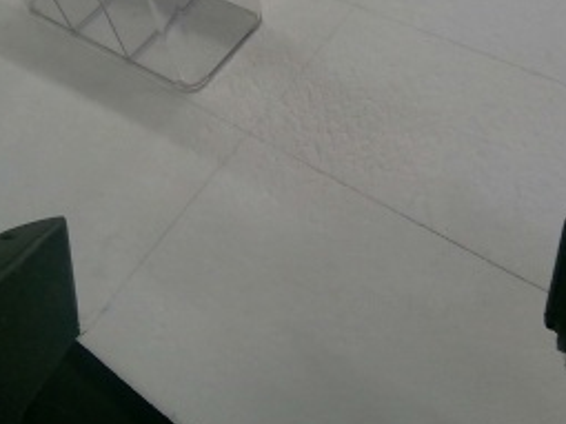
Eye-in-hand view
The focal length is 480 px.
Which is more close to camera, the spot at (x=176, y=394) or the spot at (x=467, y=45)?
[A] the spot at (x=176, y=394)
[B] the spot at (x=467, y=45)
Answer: A
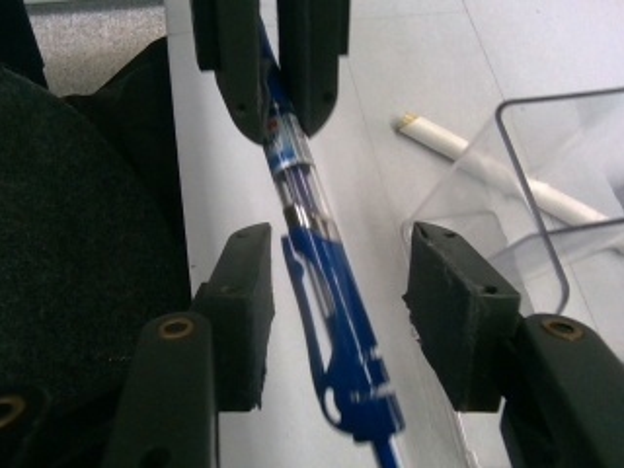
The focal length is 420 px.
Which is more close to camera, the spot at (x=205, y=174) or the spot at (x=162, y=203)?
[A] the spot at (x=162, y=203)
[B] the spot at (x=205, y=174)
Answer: B
